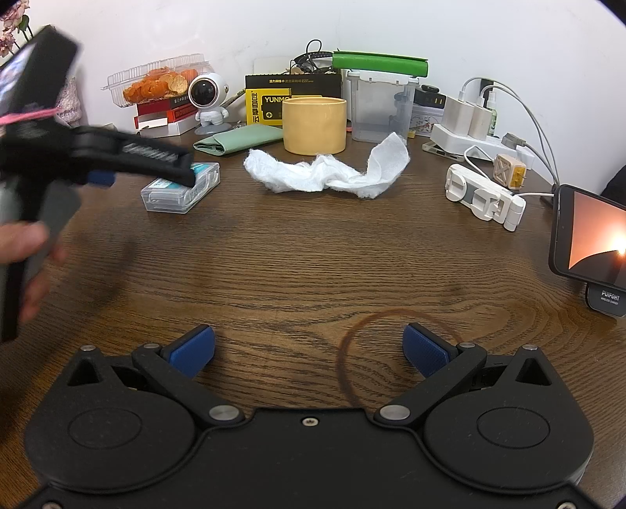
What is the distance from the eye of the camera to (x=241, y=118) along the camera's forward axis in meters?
0.60

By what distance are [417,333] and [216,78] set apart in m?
0.57

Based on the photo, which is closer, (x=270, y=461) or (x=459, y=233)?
(x=270, y=461)

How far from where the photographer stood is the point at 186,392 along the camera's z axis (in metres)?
0.06

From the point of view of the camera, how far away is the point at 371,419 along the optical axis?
5.2cm

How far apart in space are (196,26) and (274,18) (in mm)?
192

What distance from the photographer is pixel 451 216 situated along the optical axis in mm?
255

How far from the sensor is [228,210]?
0.26 metres

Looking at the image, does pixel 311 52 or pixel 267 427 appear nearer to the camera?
pixel 267 427

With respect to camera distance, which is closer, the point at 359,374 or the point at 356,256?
the point at 359,374

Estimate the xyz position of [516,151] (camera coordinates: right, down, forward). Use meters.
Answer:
(0.364, -0.189, 0.389)

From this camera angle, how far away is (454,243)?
0.723ft

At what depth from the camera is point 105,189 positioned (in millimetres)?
331

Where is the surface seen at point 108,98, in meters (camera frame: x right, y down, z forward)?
(-0.579, -0.464, 0.593)

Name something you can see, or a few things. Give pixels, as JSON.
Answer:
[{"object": "stand", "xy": [606, 300]}, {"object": "lidded clear box", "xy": [382, 102]}, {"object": "container", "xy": [180, 188]}]

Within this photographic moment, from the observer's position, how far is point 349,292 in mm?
179

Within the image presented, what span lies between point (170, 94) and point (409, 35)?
0.51 m

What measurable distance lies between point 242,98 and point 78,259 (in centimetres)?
52.7
